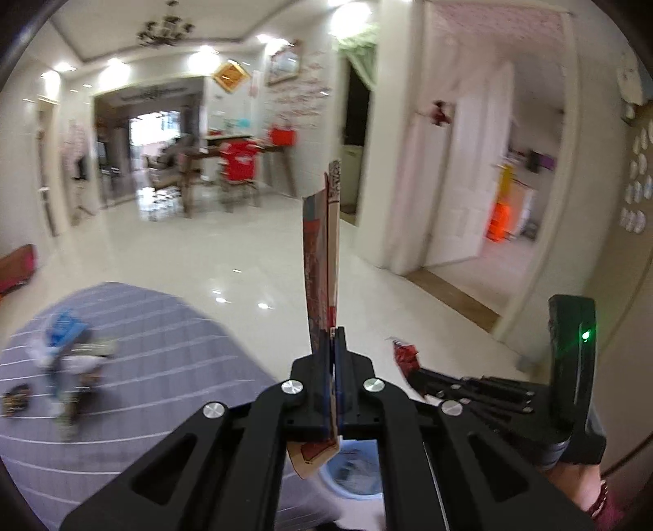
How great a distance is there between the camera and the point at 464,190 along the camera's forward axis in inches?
69.09

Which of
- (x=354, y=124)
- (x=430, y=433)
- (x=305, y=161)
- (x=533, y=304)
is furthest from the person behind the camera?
(x=305, y=161)

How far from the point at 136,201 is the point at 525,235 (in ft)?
22.182

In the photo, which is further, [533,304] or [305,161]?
[305,161]

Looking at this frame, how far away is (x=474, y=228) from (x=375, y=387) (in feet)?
8.205

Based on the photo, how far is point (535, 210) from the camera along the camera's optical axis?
9.733 ft

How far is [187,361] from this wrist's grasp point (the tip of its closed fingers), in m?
0.221

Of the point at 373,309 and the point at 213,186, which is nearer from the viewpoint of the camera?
the point at 373,309

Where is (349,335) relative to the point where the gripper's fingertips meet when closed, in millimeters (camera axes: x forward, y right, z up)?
(1194, 124, -289)

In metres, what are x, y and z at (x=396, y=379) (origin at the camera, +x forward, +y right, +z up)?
(1.082, 0.329, -0.494)

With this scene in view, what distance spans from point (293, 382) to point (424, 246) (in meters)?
2.039

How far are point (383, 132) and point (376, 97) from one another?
0.290 m

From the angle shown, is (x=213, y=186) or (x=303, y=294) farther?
(x=213, y=186)

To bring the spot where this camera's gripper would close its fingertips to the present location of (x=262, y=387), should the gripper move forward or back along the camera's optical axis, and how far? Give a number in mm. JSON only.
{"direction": "forward", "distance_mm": 114}

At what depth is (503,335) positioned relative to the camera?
128.2 centimetres

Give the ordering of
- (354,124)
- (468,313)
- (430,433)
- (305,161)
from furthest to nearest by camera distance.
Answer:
(305,161), (354,124), (468,313), (430,433)

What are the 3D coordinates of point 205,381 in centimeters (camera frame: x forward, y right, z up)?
(23.9, -13.6, -11.8)

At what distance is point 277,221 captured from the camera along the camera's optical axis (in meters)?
2.653

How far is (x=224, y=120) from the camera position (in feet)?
12.410

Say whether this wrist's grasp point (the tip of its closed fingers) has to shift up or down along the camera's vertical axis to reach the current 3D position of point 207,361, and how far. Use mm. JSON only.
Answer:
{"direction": "down", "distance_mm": 68}

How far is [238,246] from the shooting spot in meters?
2.110

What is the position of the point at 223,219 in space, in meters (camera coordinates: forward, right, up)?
(2.645, -1.176, 0.638)

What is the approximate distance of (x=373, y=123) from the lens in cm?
155.4

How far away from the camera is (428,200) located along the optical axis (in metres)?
1.676

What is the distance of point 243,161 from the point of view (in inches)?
102.59

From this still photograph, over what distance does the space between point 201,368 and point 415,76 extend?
6.035ft

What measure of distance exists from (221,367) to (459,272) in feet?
7.187
